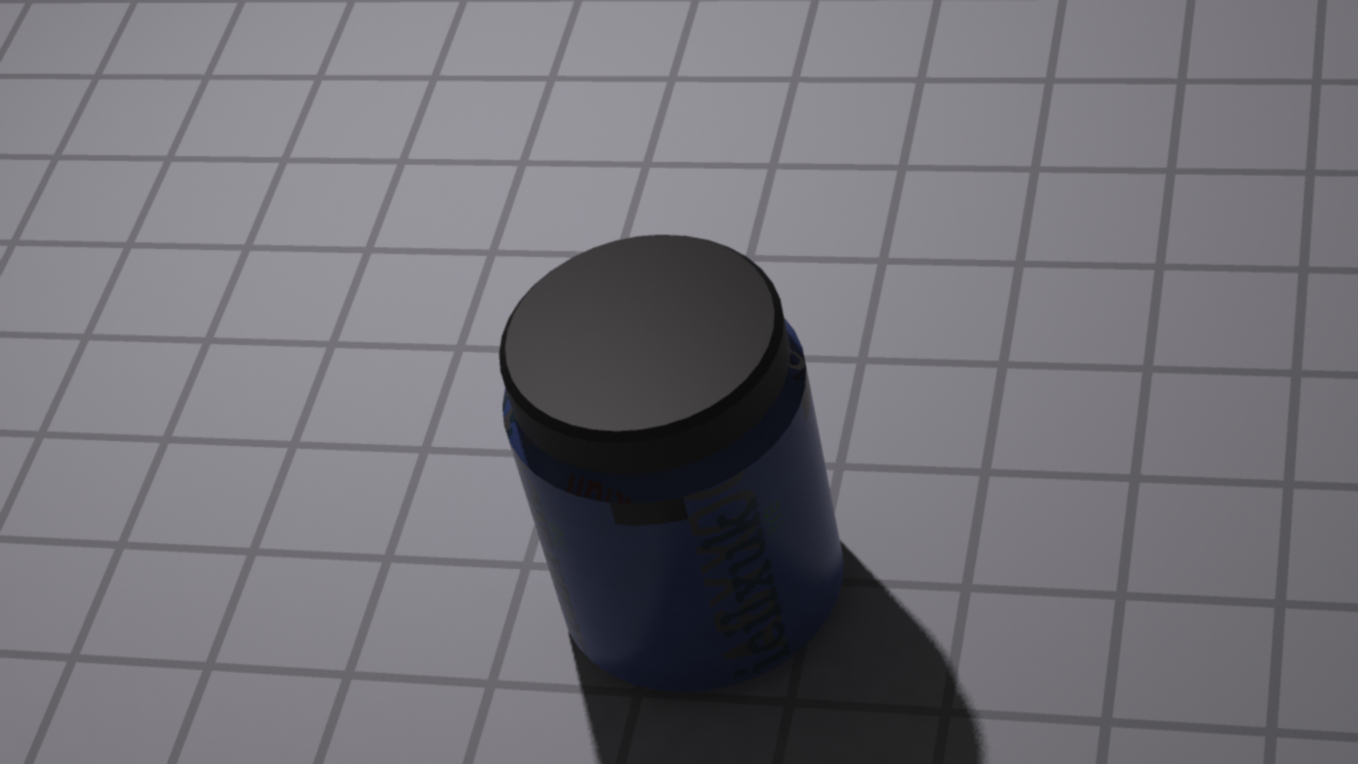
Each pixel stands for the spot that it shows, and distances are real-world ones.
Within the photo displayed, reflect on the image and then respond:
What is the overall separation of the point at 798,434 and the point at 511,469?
0.433 ft

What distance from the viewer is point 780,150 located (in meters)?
0.852

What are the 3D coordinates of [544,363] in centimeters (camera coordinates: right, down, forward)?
(-3.2, -0.4, 66.4)

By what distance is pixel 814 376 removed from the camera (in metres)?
0.784

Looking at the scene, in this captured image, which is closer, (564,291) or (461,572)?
(564,291)

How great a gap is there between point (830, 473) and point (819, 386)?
33 mm

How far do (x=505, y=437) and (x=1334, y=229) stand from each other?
241mm

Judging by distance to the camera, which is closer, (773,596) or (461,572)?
(773,596)

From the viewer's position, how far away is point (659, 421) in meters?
0.644

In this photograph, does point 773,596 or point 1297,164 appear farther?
point 1297,164

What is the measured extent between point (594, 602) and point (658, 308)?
0.077 metres

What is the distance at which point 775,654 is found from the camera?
70.5 cm

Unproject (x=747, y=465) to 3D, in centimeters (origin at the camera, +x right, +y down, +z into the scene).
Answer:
(1.6, 2.0, 65.7)

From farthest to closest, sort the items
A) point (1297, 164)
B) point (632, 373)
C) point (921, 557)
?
point (1297, 164) > point (921, 557) > point (632, 373)

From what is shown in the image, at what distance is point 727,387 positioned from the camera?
64.8cm

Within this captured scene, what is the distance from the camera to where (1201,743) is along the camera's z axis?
67.8 cm

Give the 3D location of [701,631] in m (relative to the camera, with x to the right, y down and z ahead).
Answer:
(0.006, 0.062, 0.690)

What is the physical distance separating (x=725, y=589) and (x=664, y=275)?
3.07 inches

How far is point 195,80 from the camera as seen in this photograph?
923mm

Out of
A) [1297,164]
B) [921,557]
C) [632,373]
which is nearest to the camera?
[632,373]

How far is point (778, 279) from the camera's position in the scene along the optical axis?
2.668 feet

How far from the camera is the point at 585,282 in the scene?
68.0 cm

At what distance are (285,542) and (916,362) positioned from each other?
18.2 cm
